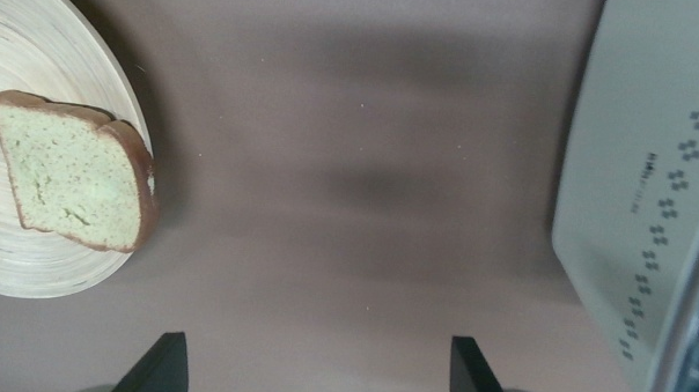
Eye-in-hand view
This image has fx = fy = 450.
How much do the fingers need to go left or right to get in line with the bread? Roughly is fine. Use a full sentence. Taken left-right from the claw, the bread is located 19cm to the left.
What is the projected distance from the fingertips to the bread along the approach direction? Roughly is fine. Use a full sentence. In the gripper's forward direction, the gap from the tips to the bread measures 18cm.
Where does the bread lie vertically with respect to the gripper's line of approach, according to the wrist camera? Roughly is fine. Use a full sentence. The up/down offset of the bread from the tool axis, in the gripper's own frame, is 5cm up.
